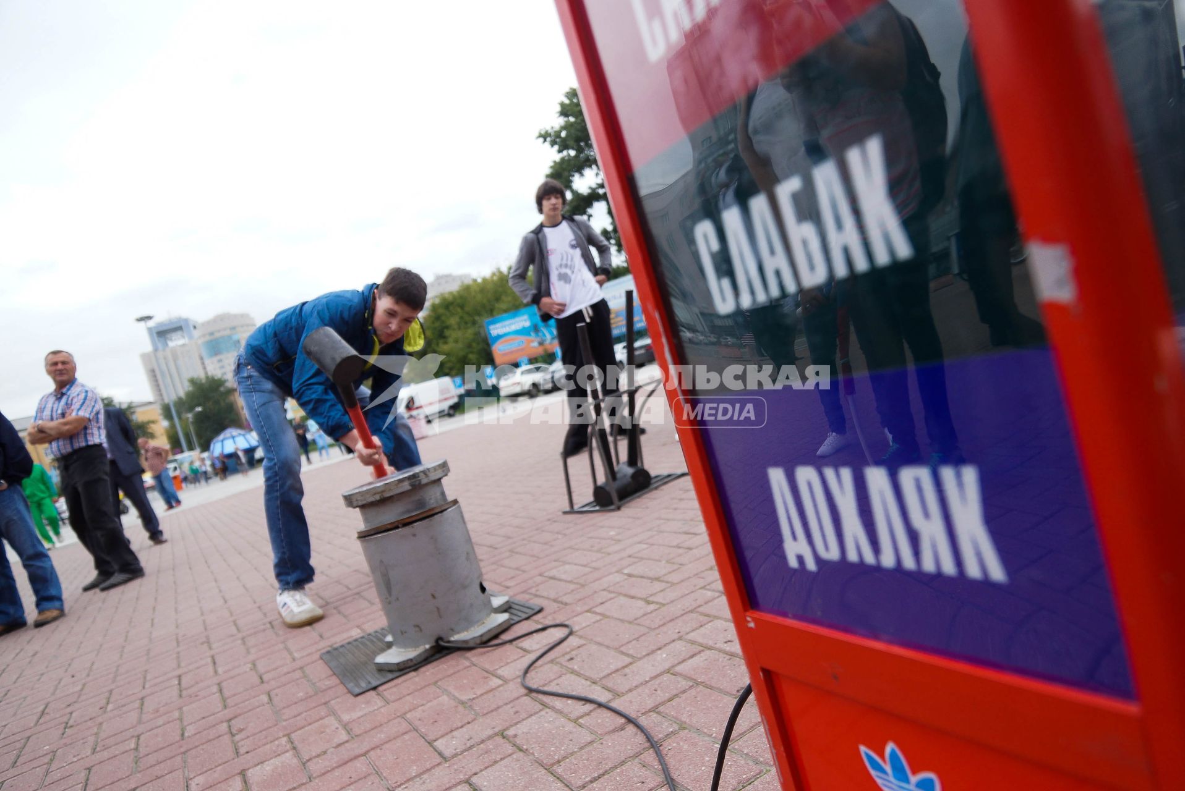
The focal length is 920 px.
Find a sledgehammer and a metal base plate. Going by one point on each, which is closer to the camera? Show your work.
Sledgehammer: pixel (341, 377), depth ≈ 291.0 cm
Metal base plate: pixel (376, 644), depth ≈ 332.2 cm
Depths: 291.0 < 332.2
Closer to the camera: sledgehammer
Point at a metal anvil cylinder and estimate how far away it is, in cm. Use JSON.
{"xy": [422, 565], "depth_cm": 292.0}
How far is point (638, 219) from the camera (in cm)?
148.0
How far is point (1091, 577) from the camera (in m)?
1.101
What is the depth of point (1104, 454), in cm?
103.5
